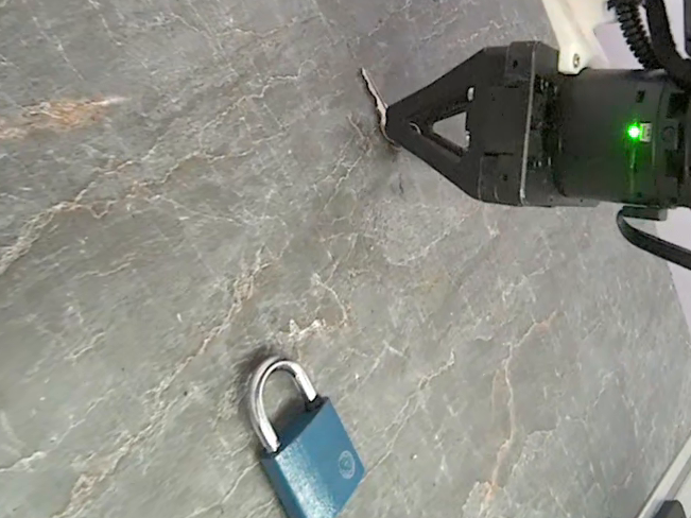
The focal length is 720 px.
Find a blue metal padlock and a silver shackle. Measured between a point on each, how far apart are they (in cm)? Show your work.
Blue metal padlock: pixel (311, 466), depth ~ 28.2 cm
Silver shackle: pixel (275, 364), depth ~ 29.6 cm
Difference across the image ~ 3.8 cm
Depth difference = 29.6 - 28.2 = 1.4 cm
Distance = sqrt(difference across the image**2 + depth difference**2) = sqrt(3.8**2 + 1.4**2) = 4.0 cm
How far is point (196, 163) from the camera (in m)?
0.295
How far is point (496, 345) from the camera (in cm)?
41.9
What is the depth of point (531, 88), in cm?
29.6
